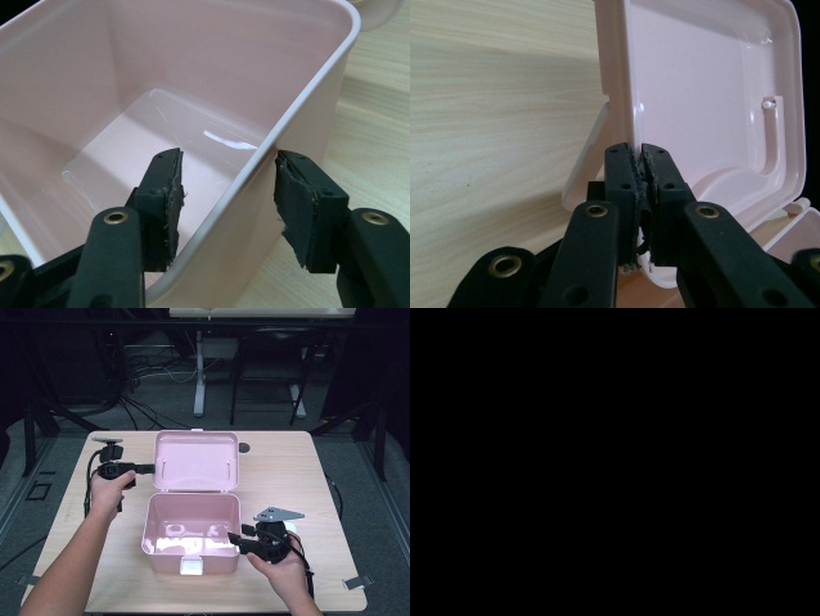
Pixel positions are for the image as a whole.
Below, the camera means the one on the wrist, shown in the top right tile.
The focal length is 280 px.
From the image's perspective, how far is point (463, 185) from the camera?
0.207 metres

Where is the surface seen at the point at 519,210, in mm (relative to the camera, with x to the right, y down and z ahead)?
(-77, 45, 223)

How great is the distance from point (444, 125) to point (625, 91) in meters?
0.163

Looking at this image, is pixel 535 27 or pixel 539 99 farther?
pixel 535 27

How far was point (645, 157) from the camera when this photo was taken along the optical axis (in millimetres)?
112

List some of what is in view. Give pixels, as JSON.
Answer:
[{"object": "lid", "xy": [712, 82]}]

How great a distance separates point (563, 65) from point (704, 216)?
0.294 m

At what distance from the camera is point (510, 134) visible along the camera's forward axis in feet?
0.813

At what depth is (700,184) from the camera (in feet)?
0.696

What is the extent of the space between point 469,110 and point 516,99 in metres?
0.047

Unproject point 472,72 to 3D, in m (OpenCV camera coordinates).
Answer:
(-0.129, -0.073, 0.252)

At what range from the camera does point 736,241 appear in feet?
0.202

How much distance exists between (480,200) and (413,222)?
44 mm

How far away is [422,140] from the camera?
0.668 feet

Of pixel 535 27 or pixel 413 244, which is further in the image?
pixel 535 27

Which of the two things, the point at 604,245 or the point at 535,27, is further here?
the point at 535,27

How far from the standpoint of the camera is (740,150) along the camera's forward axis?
24.7cm

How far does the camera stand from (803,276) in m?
0.057
